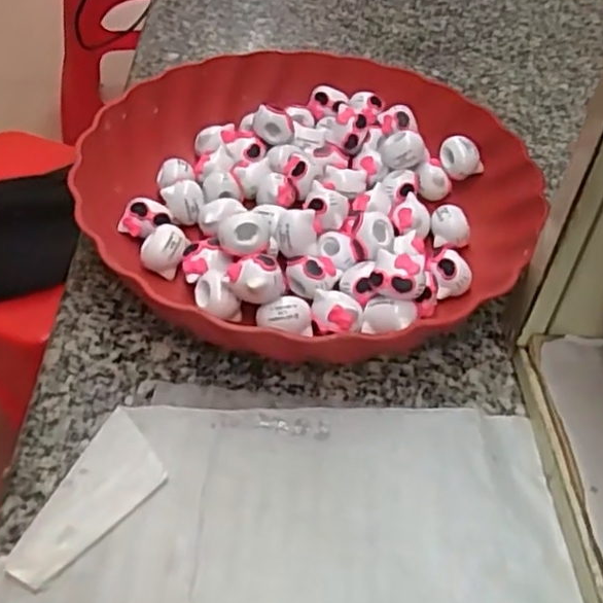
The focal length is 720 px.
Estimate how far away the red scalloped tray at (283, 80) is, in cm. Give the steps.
Endpoints: (75, 206), (546, 206)
Actual size ≈ 26.0 cm
Size in the image = 546 - 75 = 471 px
Depth = focal length * actual size / size in the image = 720 * 26.0 / 471 = 39.7 cm
